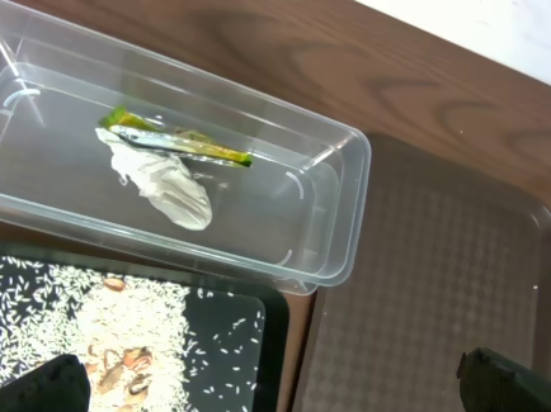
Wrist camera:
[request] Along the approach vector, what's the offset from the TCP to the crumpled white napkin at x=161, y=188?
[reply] 26.6 centimeters in the pointing direction.
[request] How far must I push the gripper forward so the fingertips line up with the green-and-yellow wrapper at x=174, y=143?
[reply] The green-and-yellow wrapper at x=174, y=143: 28.1 centimeters.
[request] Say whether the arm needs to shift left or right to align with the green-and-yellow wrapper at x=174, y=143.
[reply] Looks like left.
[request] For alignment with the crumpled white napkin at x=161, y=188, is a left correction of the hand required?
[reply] Yes
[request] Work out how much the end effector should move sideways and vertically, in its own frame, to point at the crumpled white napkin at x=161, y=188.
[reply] Shift 9.3 centimeters left and 5.4 centimeters down.
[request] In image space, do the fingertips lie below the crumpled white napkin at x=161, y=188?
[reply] Yes.
